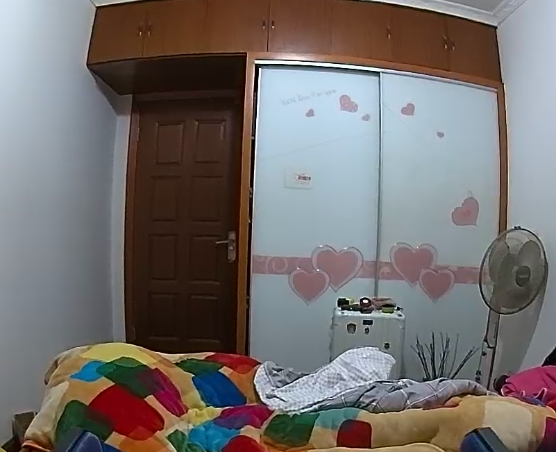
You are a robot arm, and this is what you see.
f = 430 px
Question: Camera distance of the point at (190, 178)?
Answer: ~3.03 m

Question: Tell me the distance from the viewpoint to the point at (0, 214).
Answer: ~1.60 m

Question: checking depth order, the point at (219, 21) or the point at (349, 446) nearer the camera?
Answer: the point at (349, 446)

Question: Is the point at (146, 13) farther from the camera than the point at (359, 444), or is it the other way around?
Answer: the point at (146, 13)

Question: Give the depth of the point at (368, 168) relative to the camera.
Answer: ~2.40 m

Question: Work out how far the point at (359, 444) is from the point at (0, 214).
Answer: ~1.69 m

